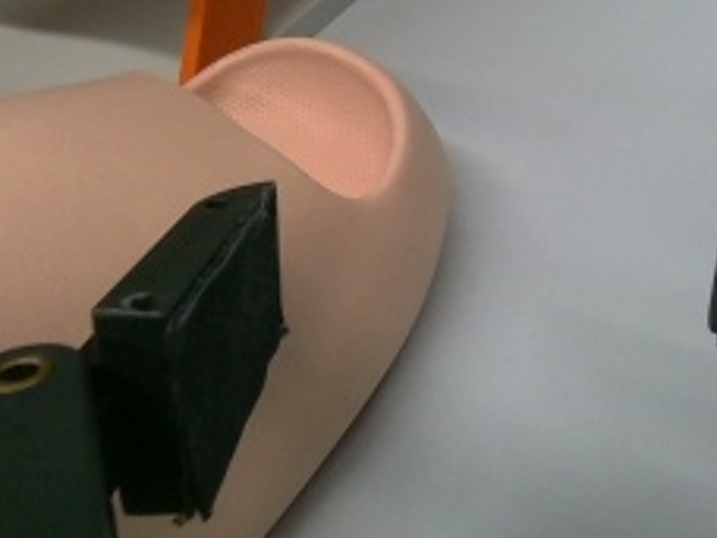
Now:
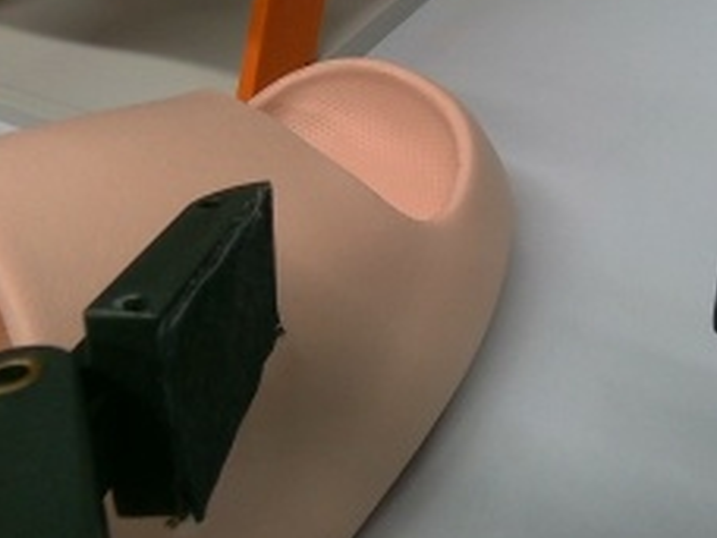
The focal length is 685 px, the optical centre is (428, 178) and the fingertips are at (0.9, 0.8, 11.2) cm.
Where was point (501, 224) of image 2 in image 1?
[437, 202]
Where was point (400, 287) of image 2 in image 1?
[331, 265]
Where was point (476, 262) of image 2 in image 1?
[410, 239]
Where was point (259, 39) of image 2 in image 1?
[200, 21]
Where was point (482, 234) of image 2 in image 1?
[417, 211]
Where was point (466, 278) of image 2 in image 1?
[400, 255]
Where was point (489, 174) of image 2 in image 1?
[424, 152]
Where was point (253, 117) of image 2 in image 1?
[180, 98]
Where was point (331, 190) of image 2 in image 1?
[257, 169]
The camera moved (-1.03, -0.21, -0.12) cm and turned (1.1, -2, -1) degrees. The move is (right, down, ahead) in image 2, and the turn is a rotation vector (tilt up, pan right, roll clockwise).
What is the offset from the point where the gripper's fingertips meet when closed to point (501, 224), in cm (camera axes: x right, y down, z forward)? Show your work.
In image 1: (437, 202)
Lens distortion: small
With the camera's turn undone = (437, 202) rotated by (-1.1, 2, 1) degrees = (460, 216)
Disparity in x = 460 - 501 = -41 px
Pixels from centre = 460 - 428 = 32 px
Depth = (focal length × move right - pixels from centre × move ahead) / disparity = (685 × (-1.03) - 32 × (-0.12)) / (-41) = (-705.55 - (-3.84)) / (-41) = -701.71 / (-41) = 17.1 cm
Right of the camera = (x - centre x) × depth / focal length = (501 - 428) × 17.1 / 685 = 1.8 cm
Down from the camera = (y - centre y) × depth / focal length = (224 - 178) × 17.1 / 685 = 1.1 cm
Offset = (right, down, depth) - fingertips = (1.8, 1.1, 17.1) - (0.9, 0.8, 11.2) = (0.9, 0.3, 5.9) cm
Is that point where the fingertips would close? no
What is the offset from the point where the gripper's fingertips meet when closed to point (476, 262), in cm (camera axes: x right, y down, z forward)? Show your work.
In image 1: (410, 239)
Lens distortion: small
With the camera's turn undone = (410, 239) rotated by (-1.1, 2, 1) degrees = (433, 252)
Disparity in x = 433 - 476 = -43 px
Pixels from centre = 433 - 428 = 5 px
Depth = (focal length × move right - pixels from centre × move ahead) / disparity = (685 × (-1.03) - 5 × (-0.12)) / (-43) = (-705.55 - (-0.6)) / (-43) = -704.95 / (-43) = 16.4 cm
Right of the camera = (x - centre x) × depth / focal length = (476 - 428) × 16.4 / 685 = 1.1 cm
Down from the camera = (y - centre y) × depth / focal length = (262 - 178) × 16.4 / 685 = 2.0 cm
Offset = (right, down, depth) - fingertips = (1.1, 2.0, 16.4) - (0.9, 0.8, 11.2) = (0.2, 1.2, 5.2) cm
Is that point where the fingertips would close? no
